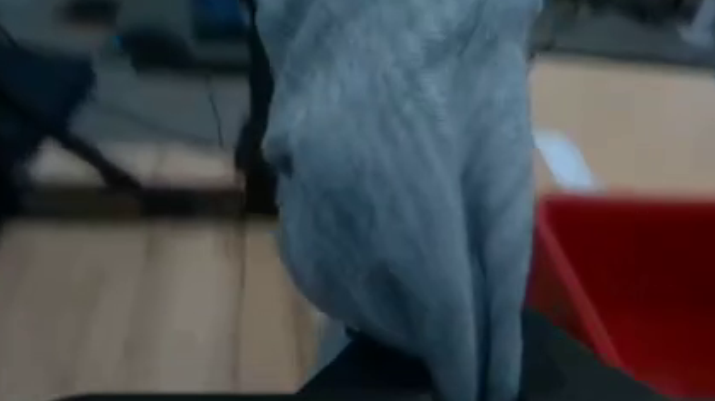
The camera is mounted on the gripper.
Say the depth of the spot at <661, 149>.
111.6 cm
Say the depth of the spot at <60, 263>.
77.1 cm
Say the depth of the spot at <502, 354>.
6.7 cm
